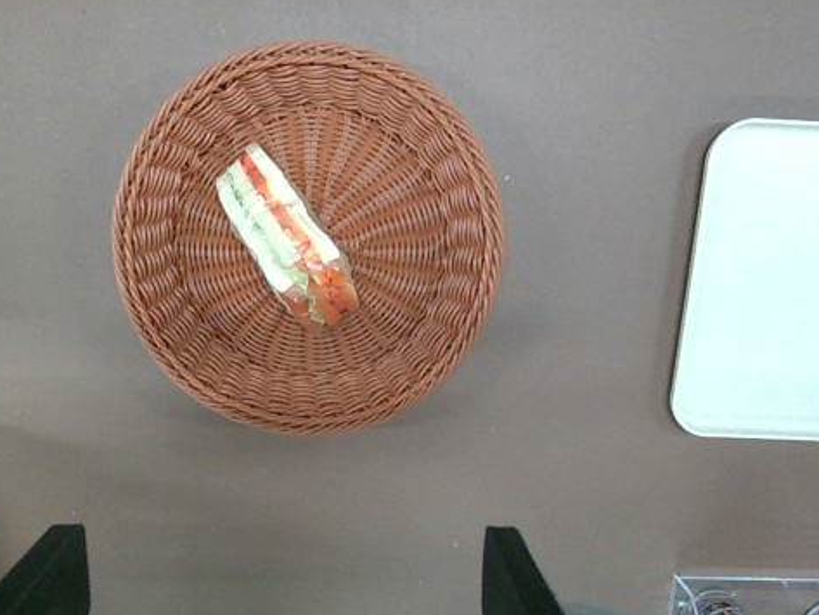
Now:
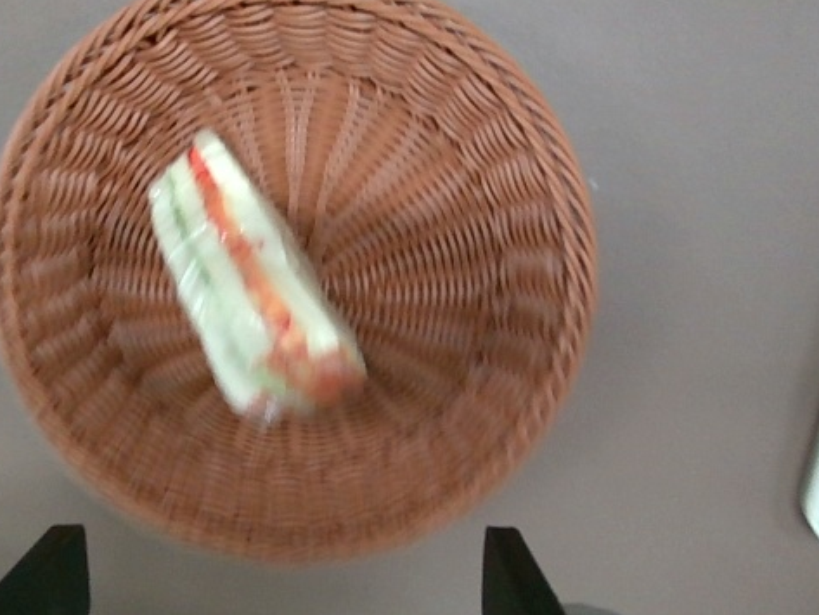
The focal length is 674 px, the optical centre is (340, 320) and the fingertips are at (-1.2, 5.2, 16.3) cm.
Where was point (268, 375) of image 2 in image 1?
[297, 273]
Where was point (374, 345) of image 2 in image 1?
[363, 287]
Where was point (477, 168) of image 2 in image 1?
[427, 167]
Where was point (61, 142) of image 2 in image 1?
[164, 150]
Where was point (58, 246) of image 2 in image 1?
[156, 218]
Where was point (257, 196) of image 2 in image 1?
[287, 181]
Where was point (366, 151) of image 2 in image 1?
[355, 156]
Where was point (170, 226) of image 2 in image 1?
[232, 200]
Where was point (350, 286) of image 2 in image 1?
[347, 245]
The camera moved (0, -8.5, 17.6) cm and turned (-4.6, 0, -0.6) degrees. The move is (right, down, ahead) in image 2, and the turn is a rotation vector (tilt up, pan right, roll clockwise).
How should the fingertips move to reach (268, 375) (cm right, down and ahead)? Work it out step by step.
Same point in image 1: (297, 273)
Lens distortion: small
With the camera's turn undone = (297, 273) rotated by (4.6, 0, 0.6) degrees = (297, 218)
Disparity in y = 218 - 375 = -157 px
Pixels from centre = 218 - 320 = -102 px
Depth = (focal length * move down - pixels from centre * move ahead) / disparity = (674 * (-8.5) - (-102) * 17.6) / (-157) = (-5729 - (-1795.2)) / (-157) = -3933.8 / (-157) = 25.1 cm
Right of the camera = (x - centre x) * depth / focal length = (268 - 340) * 25.1 / 674 = -2.7 cm
Down from the camera = (y - centre y) * depth / focal length = (375 - 320) * 25.1 / 674 = 2.0 cm
From the fingertips = (right, down, depth) - fingertips = (-2.7, 2.0, 25.1) - (-1.2, 5.2, 16.3) = (-1.5, -3.2, 8.8) cm
Between the fingers? no
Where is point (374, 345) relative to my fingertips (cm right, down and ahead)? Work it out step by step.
Same point in image 1: (363, 287)
Lens distortion: small
With the camera's turn undone = (363, 287) rotated by (4.6, 0, 0.6) degrees = (364, 233)
Disparity in y = 233 - 345 = -112 px
Pixels from centre = 233 - 320 = -87 px
Depth = (focal length * move down - pixels from centre * move ahead) / disparity = (674 * (-8.5) - (-87) * 17.6) / (-112) = (-5729 - (-1531.2)) / (-112) = -4197.8 / (-112) = 37.5 cm
Right of the camera = (x - centre x) * depth / focal length = (374 - 340) * 37.5 / 674 = 1.9 cm
Down from the camera = (y - centre y) * depth / focal length = (345 - 320) * 37.5 / 674 = 1.4 cm
From the fingertips = (right, down, depth) - fingertips = (1.9, 1.4, 37.5) - (-1.2, 5.2, 16.3) = (3.1, -3.8, 21.2) cm
Between the fingers? no
